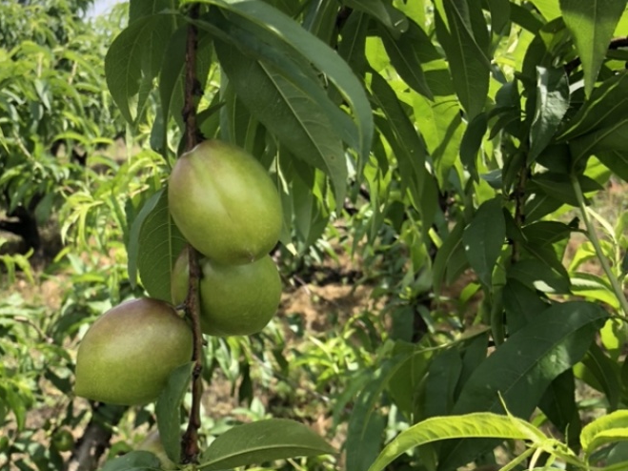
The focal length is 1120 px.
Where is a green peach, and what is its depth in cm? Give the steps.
Position in the image: (225, 202)
Edge pixels: (189, 152), (262, 256)
Apparent size = √((262 - 189)² + (256 - 152)²) = 127 px
True size ≈ 4.8 cm
Depth = focal length · true size / apparent size = 1120 · 4.8 / 127 = 42.3 cm
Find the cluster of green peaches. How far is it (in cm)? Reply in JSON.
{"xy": [225, 281], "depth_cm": 43.8}
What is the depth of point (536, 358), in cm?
50.9
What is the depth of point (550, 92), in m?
0.526
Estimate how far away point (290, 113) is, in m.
0.434
